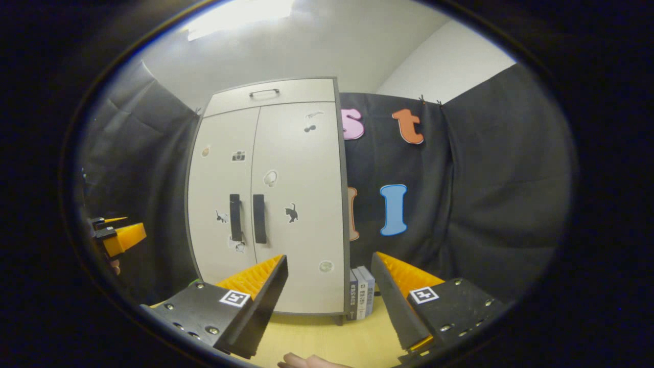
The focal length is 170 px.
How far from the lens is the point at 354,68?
5.442ft

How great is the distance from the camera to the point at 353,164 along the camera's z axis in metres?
0.895

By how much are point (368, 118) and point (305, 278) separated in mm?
1013

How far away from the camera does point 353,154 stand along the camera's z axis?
2.952 ft

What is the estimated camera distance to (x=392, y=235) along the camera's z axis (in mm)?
904

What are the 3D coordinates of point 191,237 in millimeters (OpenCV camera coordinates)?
(-545, 224, 458)

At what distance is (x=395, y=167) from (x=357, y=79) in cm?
196.3

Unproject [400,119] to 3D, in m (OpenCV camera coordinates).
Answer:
(0.491, -0.520, 0.935)

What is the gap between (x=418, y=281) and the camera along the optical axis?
8.5 centimetres

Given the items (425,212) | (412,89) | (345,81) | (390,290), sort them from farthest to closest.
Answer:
(345,81) → (412,89) → (425,212) → (390,290)

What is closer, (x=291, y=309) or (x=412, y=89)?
(x=291, y=309)

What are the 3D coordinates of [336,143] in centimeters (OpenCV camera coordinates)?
(2.5, -14.7, 46.4)

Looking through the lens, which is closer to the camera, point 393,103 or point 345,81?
point 393,103

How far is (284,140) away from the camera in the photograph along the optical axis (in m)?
0.463

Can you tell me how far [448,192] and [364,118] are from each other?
75.4 cm

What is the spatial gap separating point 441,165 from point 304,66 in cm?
210.3

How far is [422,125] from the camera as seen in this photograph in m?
0.951

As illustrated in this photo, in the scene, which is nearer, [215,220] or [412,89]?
[215,220]

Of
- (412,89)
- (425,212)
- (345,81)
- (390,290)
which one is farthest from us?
(345,81)

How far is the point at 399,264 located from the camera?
0.116 metres

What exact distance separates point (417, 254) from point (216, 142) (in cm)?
130.9

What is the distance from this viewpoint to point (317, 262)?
1.383 ft

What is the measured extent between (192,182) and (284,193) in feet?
1.328
